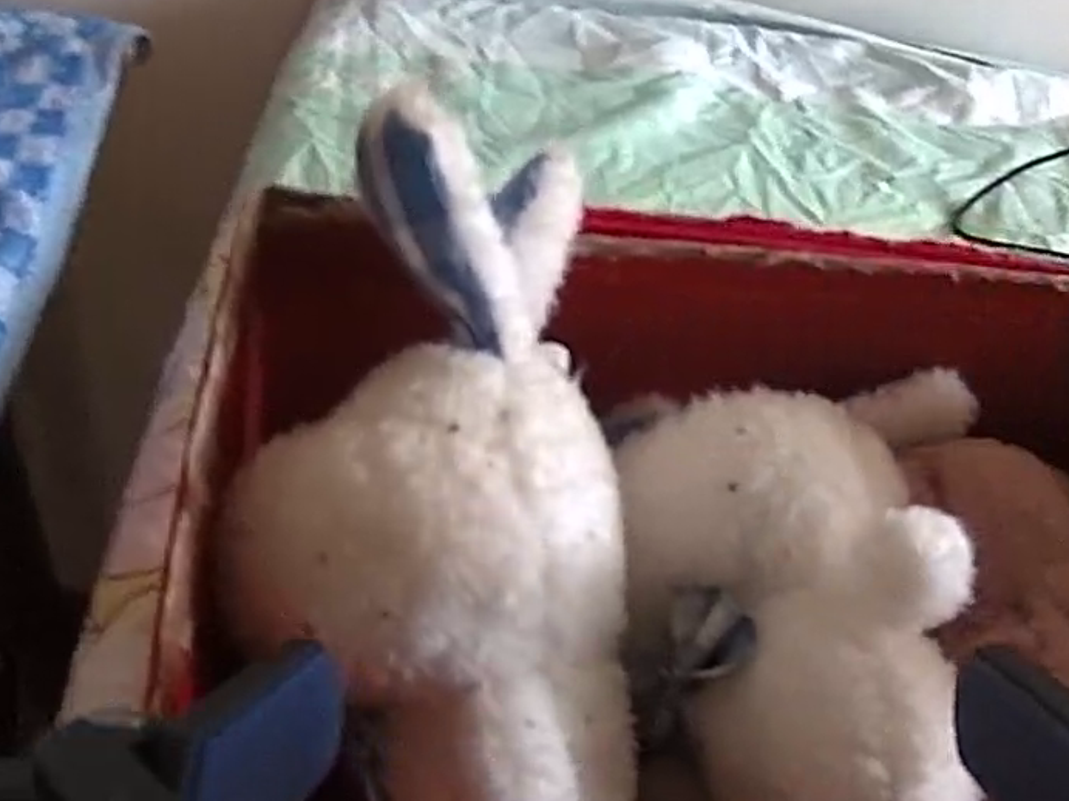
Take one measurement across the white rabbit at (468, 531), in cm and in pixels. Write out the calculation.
Real span ≈ 6.5 cm
Edges: (221, 540), (623, 526)
Span in the image = √((623 − 221)² + (540 − 526)²) = 402 px
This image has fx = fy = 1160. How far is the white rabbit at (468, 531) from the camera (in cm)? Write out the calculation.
Distance from the camera = focal length × real span / span in the image = 1160 × 6.5 / 402 = 18.8 cm
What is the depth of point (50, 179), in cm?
41.4
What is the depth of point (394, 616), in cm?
16.2
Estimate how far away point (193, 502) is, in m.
0.163
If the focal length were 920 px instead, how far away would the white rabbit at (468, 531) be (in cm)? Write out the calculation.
Distance from the camera = focal length × real span / span in the image = 920 × 6.5 / 402 = 14.9 cm
